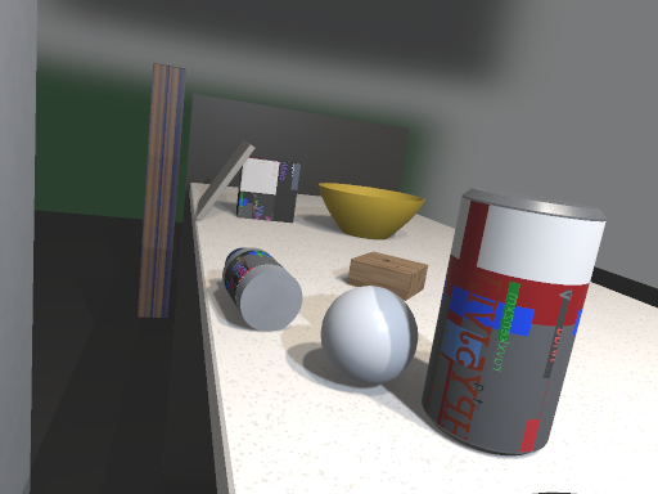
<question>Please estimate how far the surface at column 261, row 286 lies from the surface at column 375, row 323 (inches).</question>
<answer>4.0 inches.</answer>
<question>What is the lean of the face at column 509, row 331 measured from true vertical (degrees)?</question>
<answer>0 deg.</answer>
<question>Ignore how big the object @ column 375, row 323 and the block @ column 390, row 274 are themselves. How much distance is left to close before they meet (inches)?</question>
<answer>5.9 inches.</answer>
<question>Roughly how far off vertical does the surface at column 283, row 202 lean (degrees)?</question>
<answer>0 deg.</answer>
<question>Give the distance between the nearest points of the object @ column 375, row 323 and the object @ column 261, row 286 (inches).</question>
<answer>1.8 inches.</answer>
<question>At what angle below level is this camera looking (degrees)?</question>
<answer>12 deg.</answer>
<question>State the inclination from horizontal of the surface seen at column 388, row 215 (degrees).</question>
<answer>58 deg.</answer>
